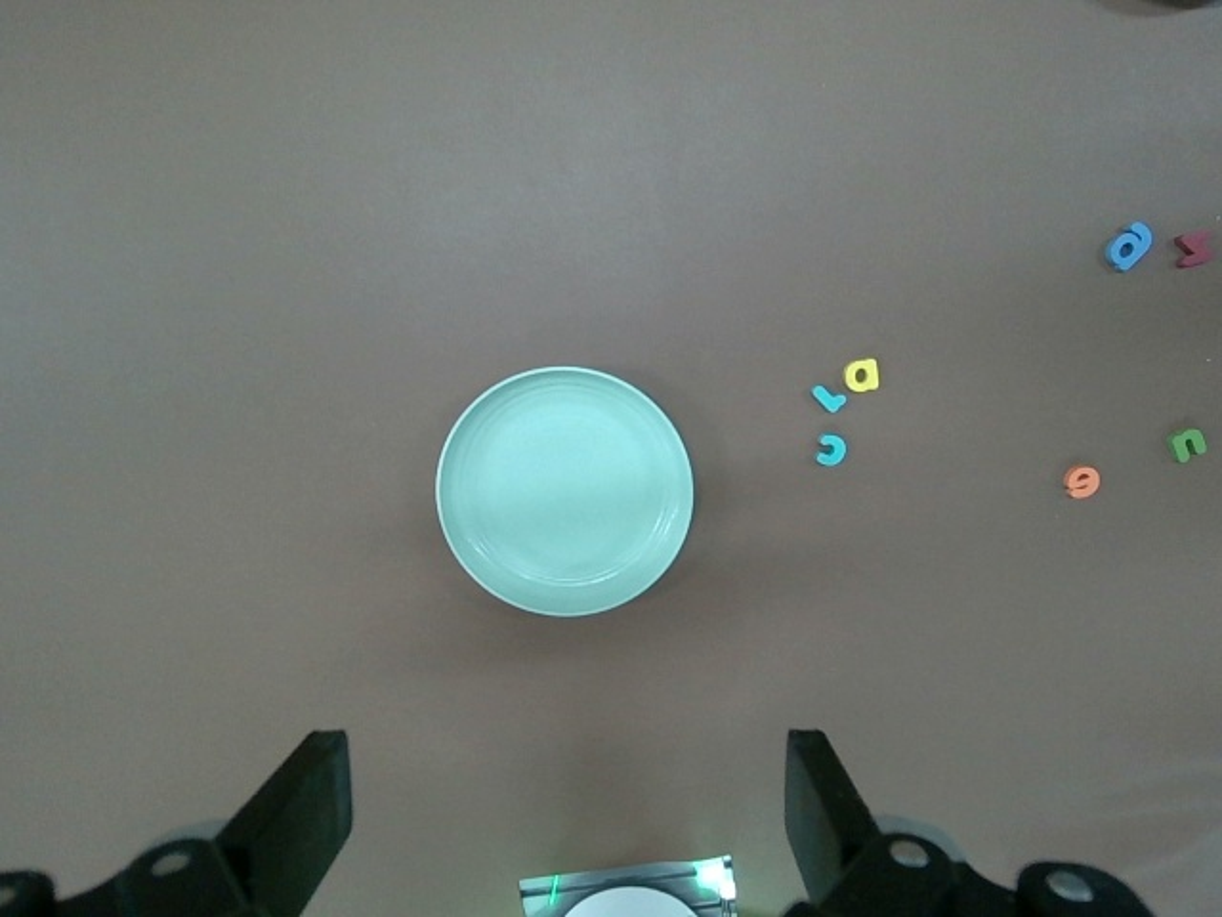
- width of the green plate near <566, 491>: 7.8 inches
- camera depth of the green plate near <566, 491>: 23.3 inches
